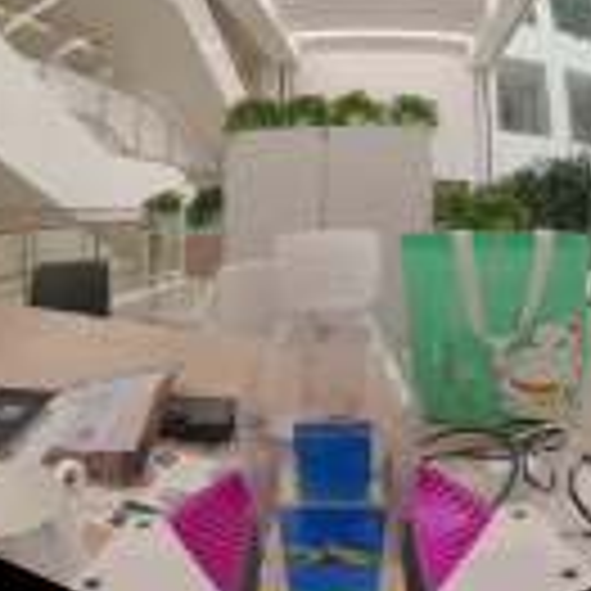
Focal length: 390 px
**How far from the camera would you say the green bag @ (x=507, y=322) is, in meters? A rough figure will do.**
0.42 m.

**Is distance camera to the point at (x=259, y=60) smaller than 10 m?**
Yes

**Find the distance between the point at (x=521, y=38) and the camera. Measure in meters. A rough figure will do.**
The camera is 5.18 m from the point at (x=521, y=38).

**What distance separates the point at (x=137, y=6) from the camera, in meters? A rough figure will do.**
About 3.87 m.

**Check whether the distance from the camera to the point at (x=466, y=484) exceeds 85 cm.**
No

